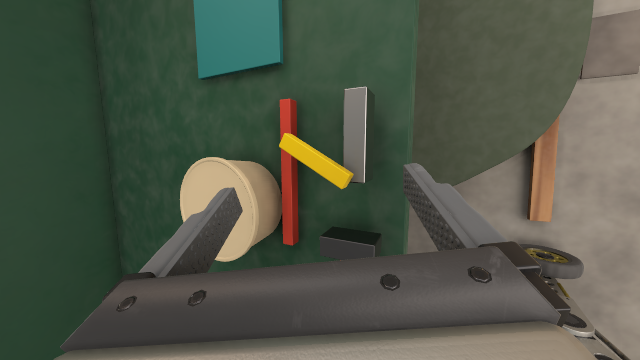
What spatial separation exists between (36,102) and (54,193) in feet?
0.766

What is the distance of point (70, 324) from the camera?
64.7 cm

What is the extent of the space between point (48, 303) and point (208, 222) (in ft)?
2.889

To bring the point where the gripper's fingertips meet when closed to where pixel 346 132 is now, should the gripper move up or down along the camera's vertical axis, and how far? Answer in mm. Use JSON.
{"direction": "up", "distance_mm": 67}

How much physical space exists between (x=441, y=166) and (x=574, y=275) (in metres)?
0.590

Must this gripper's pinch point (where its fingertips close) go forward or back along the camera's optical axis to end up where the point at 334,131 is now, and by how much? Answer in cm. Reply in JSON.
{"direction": "forward", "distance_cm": 22.6}

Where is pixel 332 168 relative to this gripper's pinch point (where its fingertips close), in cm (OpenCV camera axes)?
(1.7, -2.1, 13.5)

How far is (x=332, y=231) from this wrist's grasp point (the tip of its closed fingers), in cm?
20.8

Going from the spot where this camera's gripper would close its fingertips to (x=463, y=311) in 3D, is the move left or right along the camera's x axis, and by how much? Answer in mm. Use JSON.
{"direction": "right", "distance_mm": 31}

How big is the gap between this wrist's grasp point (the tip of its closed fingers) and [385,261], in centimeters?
9.5

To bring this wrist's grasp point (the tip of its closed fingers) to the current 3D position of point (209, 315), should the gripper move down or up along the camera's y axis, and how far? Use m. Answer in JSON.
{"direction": "down", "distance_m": 0.027}

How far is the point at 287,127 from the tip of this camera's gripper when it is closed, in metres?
0.263

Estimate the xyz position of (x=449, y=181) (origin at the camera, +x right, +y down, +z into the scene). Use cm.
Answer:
(59.6, 0.7, 104.7)

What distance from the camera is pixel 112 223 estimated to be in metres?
0.723

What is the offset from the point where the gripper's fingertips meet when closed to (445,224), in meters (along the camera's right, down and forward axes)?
(0.051, 0.012, -0.062)

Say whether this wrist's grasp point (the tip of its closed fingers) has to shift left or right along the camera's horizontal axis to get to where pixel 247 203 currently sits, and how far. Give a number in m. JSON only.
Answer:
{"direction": "left", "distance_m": 0.114}

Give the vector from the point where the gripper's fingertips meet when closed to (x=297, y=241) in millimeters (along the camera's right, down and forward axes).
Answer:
(-41, 110, 277)

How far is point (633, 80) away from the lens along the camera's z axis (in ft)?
2.751

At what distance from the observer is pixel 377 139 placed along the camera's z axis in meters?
0.350

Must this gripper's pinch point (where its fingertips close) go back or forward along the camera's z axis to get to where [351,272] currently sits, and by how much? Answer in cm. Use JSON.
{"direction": "back", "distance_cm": 9.3}
